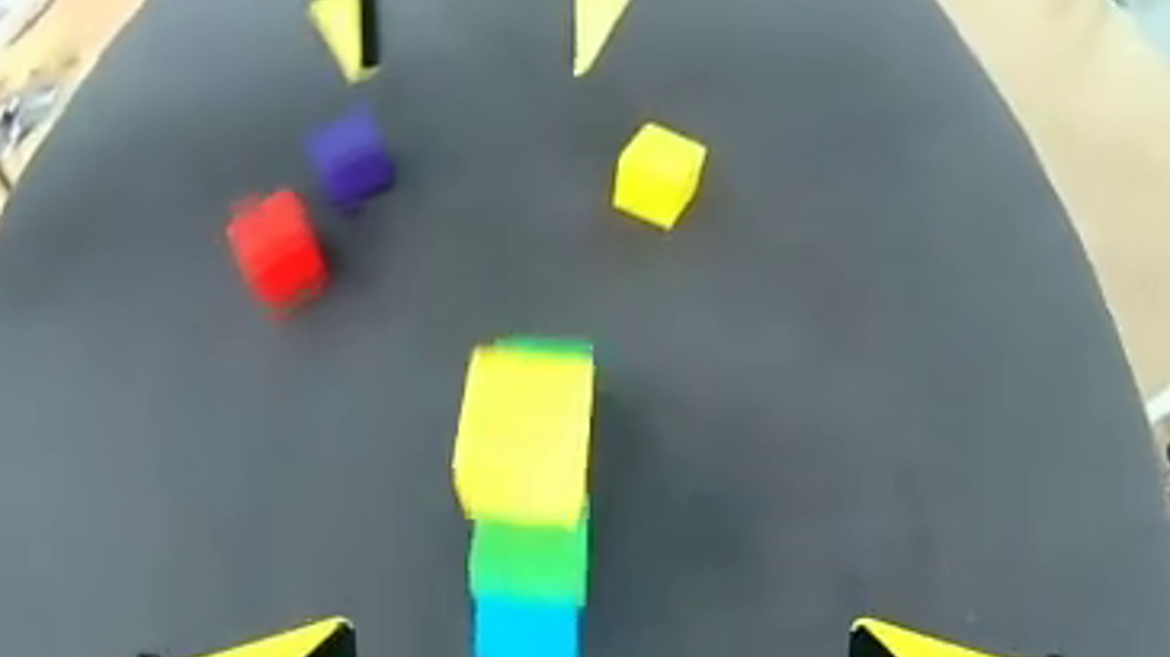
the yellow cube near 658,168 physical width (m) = 0.036
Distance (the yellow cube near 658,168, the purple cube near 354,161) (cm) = 13.8
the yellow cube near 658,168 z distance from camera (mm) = 288
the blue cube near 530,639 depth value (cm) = 19.0
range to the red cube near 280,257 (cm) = 24.8
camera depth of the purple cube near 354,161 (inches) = 10.9
